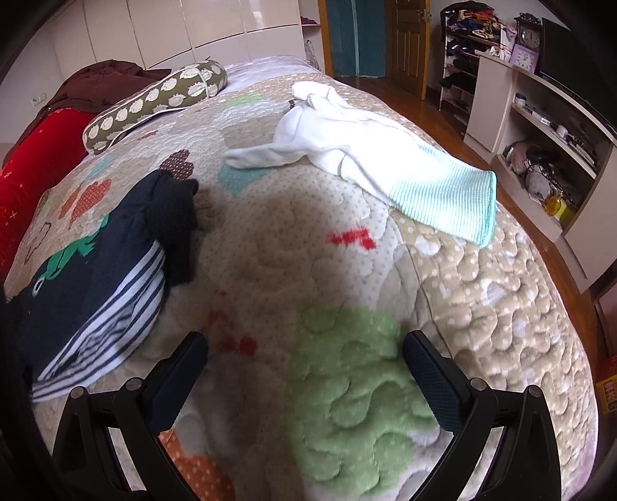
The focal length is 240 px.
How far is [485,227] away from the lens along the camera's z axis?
0.101 meters

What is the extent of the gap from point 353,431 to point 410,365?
0.122ft

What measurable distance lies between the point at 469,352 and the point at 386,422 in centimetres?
5.3

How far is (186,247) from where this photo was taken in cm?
12.2

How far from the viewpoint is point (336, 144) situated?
0.426 ft

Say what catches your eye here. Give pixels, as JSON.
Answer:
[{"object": "pants", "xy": [96, 270]}, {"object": "pale blue ribbed band", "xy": [449, 194]}]

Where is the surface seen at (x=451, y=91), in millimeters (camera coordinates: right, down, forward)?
(1211, -1433, 1266)

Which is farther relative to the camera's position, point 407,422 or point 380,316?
point 380,316

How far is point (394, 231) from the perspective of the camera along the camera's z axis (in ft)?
0.417

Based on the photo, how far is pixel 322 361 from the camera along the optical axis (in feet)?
0.313

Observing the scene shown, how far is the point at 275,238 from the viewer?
132 millimetres

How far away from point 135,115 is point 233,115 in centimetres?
34.4

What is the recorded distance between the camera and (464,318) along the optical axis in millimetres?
99

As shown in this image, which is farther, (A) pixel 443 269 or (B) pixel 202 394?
(A) pixel 443 269

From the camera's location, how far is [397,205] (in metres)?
0.127

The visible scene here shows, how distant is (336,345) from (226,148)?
0.696 feet

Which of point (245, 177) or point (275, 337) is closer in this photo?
point (275, 337)

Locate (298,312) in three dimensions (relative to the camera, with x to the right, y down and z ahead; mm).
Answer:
(-3, 22, 108)
